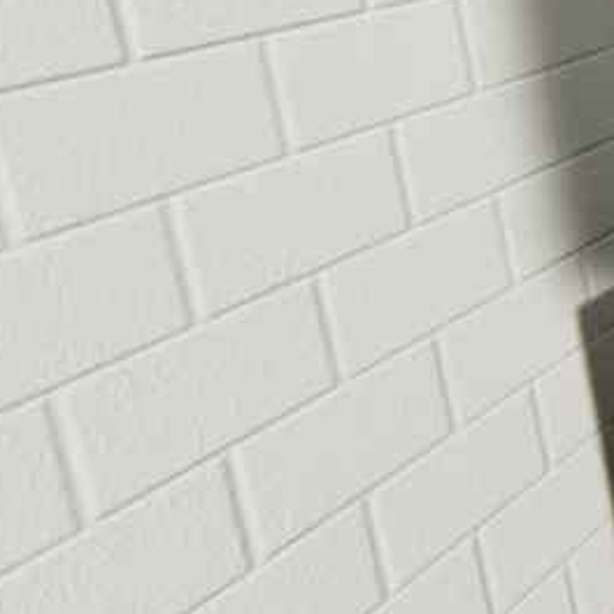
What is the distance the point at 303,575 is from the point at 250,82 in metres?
0.67

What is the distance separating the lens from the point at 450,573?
1.31m

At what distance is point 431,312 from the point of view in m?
1.22

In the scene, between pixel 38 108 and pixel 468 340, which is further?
pixel 468 340

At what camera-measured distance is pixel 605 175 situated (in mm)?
1482

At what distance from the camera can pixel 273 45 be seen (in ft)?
3.15

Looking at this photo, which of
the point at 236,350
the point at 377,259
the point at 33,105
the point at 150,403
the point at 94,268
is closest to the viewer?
the point at 33,105

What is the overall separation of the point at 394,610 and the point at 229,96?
79 centimetres

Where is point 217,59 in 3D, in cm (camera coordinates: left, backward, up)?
(11, -91, 32)

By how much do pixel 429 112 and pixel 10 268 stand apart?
69 centimetres

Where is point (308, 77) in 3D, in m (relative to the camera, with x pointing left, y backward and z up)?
(0.00, -1.00, 0.32)

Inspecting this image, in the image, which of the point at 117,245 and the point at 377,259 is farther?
the point at 377,259

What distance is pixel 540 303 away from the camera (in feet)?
4.56

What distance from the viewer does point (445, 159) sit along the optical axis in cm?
120

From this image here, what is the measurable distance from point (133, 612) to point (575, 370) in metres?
0.90

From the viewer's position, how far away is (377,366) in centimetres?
116

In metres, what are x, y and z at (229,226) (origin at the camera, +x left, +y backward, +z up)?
(0.10, -0.96, 0.11)

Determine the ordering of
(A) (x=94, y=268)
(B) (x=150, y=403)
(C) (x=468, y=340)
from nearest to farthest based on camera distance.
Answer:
(A) (x=94, y=268) < (B) (x=150, y=403) < (C) (x=468, y=340)

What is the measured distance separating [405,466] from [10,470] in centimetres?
61

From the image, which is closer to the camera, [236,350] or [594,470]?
[236,350]

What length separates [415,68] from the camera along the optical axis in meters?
1.13

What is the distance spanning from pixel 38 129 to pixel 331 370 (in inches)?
21.2

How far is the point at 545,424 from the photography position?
56.4 inches
